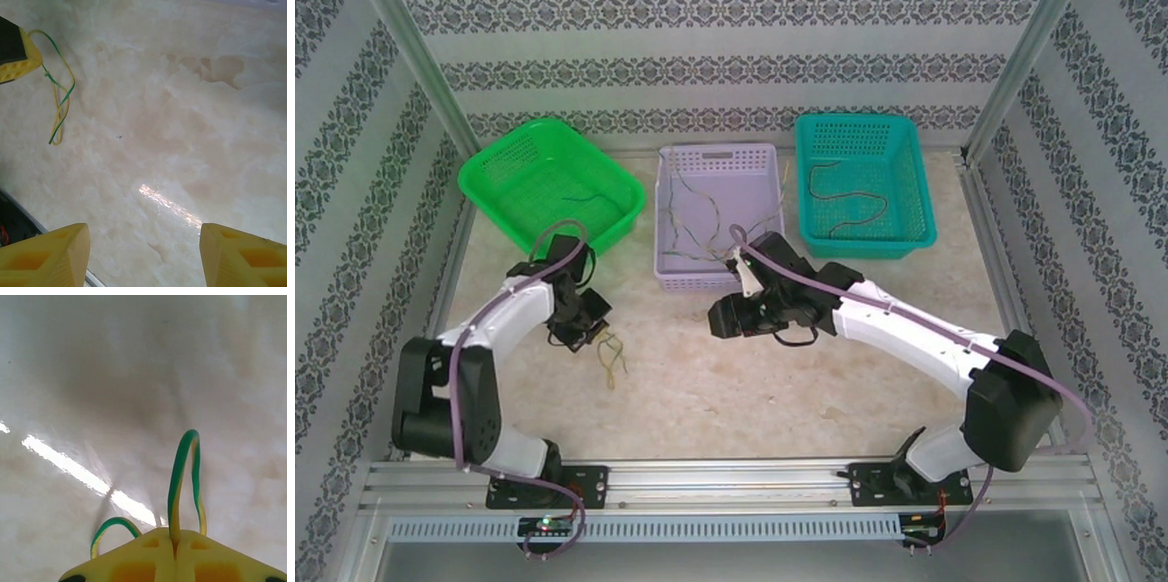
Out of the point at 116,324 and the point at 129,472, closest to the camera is the point at 116,324.
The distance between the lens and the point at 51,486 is 12.5 centimeters.
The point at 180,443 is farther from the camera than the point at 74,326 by 2.0 centimeters.
